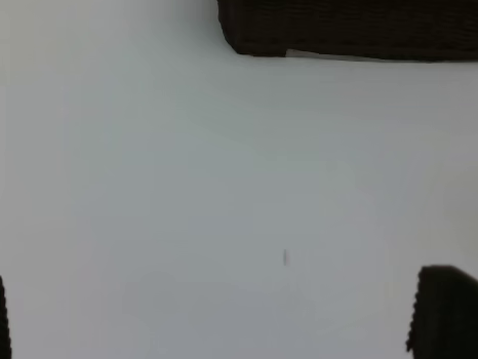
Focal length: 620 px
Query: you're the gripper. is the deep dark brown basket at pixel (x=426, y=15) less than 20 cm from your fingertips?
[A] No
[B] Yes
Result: A
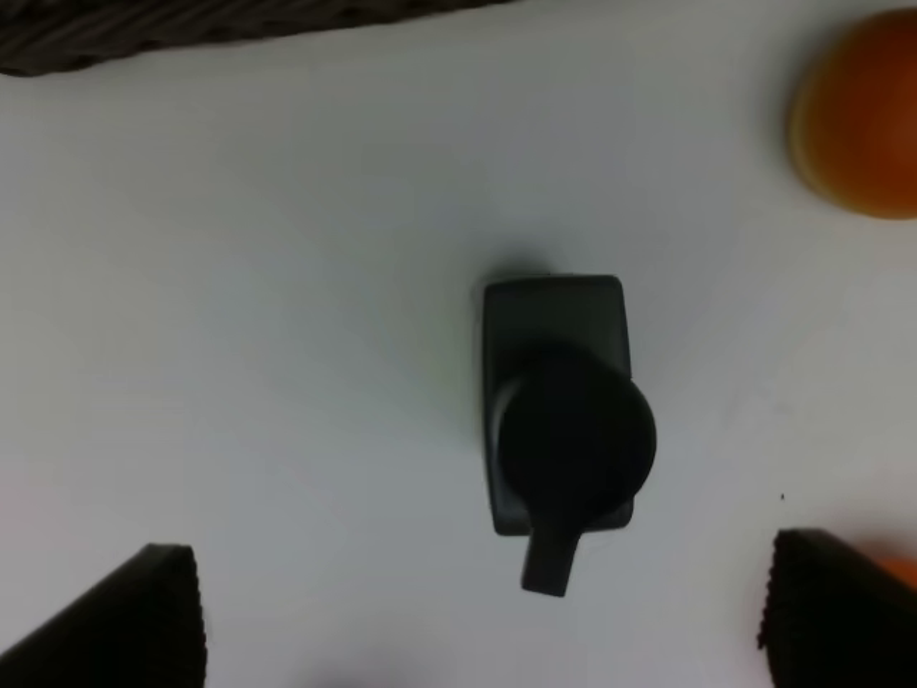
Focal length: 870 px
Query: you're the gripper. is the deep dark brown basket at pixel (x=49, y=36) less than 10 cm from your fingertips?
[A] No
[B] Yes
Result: A
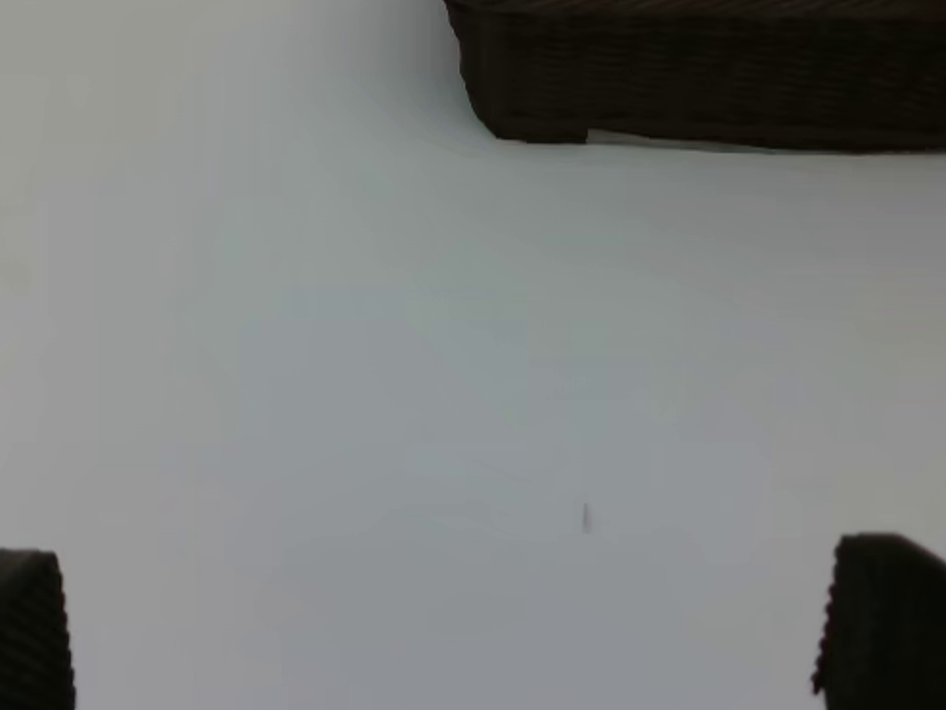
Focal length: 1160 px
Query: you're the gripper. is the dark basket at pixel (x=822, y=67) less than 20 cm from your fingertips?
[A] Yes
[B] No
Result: B
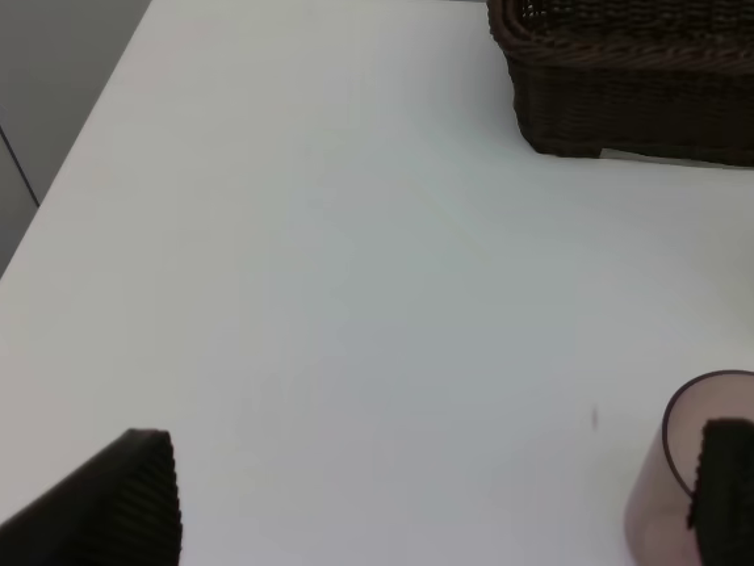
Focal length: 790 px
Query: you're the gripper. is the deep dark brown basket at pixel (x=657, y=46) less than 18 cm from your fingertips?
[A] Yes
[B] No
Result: B
